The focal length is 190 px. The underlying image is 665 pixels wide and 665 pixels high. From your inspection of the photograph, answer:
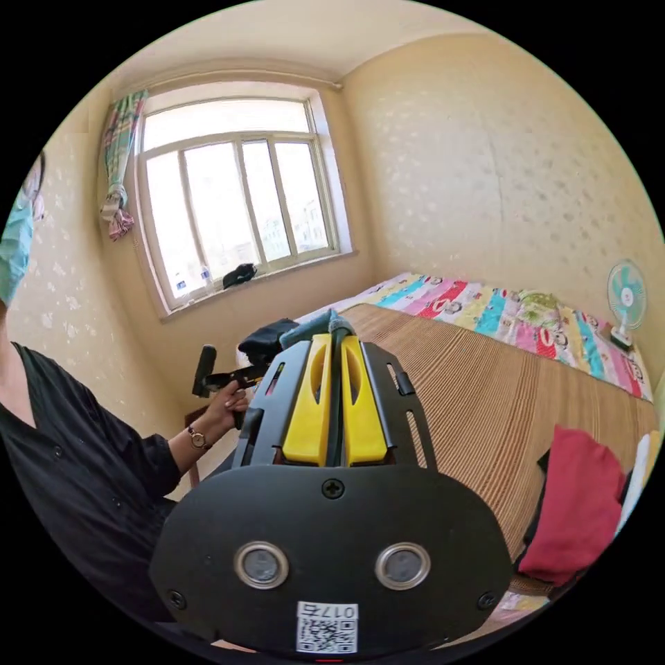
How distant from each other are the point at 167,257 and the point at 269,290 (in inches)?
35.85

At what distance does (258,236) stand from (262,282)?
0.44 m

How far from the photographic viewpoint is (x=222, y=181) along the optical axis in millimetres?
1143

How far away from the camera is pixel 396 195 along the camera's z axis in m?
1.49

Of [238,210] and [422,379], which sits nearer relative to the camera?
[422,379]

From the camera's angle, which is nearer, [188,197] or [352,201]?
[188,197]

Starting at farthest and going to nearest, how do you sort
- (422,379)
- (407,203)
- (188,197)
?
(407,203)
(188,197)
(422,379)

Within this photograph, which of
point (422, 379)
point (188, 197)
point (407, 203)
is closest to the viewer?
point (422, 379)

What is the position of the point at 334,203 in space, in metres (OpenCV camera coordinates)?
(0.009, -1.401, 1.718)

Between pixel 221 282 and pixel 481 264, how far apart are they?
211.1cm

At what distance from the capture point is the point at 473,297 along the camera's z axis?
1.11 metres

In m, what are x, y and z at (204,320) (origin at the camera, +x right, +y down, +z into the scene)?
(-0.995, -0.148, 1.301)

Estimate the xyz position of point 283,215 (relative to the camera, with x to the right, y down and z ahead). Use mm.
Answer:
(-465, -1139, 1548)

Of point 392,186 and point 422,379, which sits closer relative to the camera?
point 422,379

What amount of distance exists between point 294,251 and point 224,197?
818 mm

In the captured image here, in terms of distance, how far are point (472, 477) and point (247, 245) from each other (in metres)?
1.93

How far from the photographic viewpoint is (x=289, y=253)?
1.72m

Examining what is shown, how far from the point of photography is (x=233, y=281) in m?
1.36

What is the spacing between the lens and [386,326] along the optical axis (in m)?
0.99

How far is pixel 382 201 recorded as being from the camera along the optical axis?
1.64 m

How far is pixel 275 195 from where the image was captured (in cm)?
143.7

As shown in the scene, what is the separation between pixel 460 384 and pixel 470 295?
0.92 metres

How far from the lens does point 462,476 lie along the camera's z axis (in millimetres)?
327
